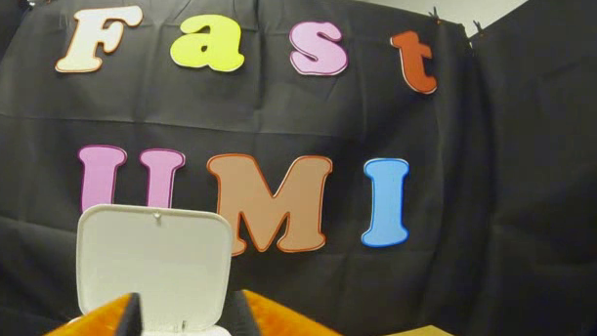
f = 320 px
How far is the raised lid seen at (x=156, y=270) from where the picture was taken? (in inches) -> Around 12.7 inches.
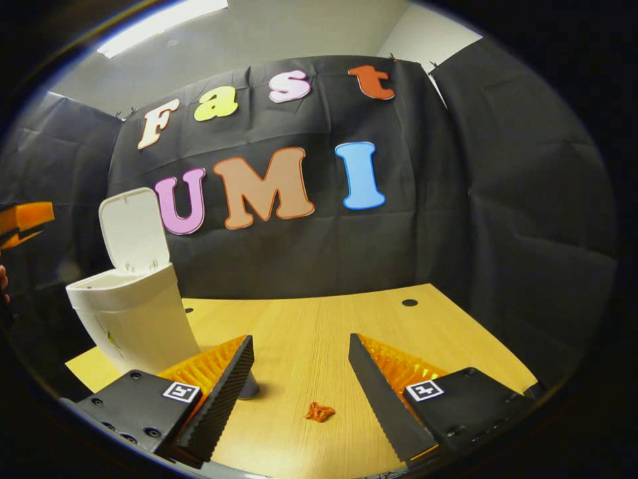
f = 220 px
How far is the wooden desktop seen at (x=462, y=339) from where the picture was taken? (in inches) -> Around 15.1 inches.
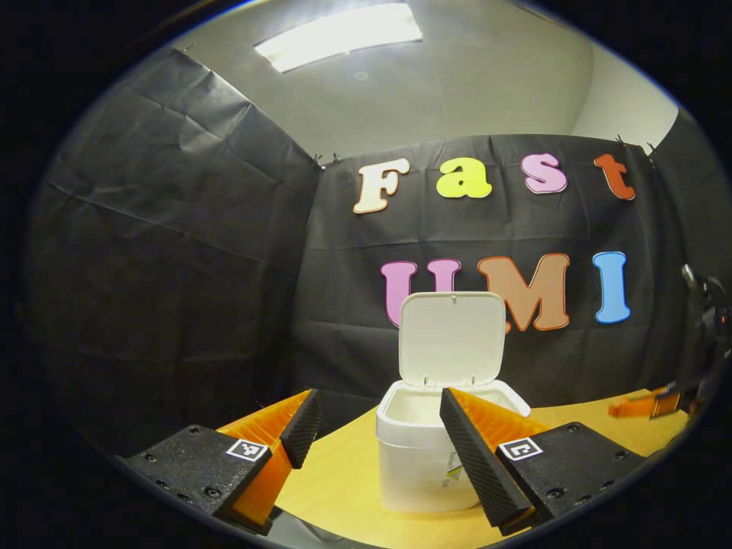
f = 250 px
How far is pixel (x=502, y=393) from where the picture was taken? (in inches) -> Around 12.3 inches.
